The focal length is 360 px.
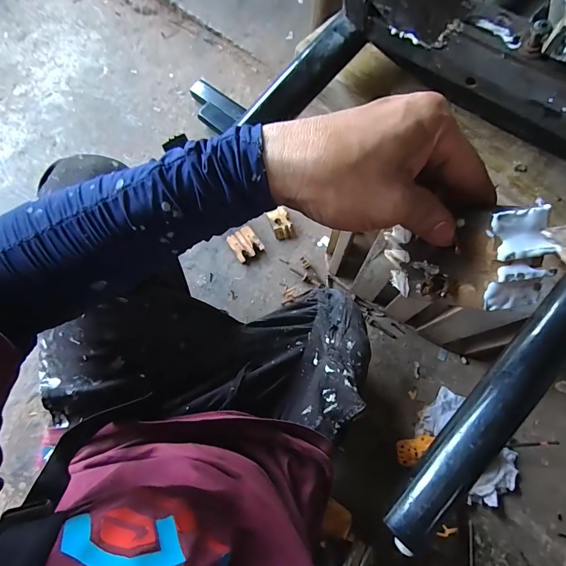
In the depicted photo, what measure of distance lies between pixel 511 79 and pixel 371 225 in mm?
234

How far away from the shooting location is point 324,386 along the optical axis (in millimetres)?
537

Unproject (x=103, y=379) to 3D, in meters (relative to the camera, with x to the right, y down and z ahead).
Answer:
(-0.201, 0.108, 0.394)

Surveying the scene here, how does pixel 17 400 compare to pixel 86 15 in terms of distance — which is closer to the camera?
pixel 17 400

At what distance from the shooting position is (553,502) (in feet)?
2.356

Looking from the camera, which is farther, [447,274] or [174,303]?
[174,303]

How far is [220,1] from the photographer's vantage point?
1144 millimetres

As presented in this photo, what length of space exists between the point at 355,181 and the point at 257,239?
0.692 meters

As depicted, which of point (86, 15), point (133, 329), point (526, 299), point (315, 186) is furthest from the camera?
point (86, 15)

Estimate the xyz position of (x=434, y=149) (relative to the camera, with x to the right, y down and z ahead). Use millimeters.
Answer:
(83, -73, 200)

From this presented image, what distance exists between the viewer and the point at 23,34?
1.191 metres

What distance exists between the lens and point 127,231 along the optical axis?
22.0 cm

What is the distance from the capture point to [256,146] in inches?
7.38

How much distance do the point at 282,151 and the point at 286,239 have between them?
0.706m

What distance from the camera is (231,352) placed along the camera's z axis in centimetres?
50.0

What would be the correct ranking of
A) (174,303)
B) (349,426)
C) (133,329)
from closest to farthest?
(133,329) < (174,303) < (349,426)

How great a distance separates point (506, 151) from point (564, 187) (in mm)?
64

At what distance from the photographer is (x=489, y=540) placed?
69.1cm

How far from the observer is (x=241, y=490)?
0.343 metres

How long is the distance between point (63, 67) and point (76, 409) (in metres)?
1.186

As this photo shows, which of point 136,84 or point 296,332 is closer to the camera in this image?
point 296,332

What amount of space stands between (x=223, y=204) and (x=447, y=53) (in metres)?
0.273

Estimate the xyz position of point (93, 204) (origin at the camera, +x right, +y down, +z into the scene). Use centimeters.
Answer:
(-11.5, -4.8, 21.7)
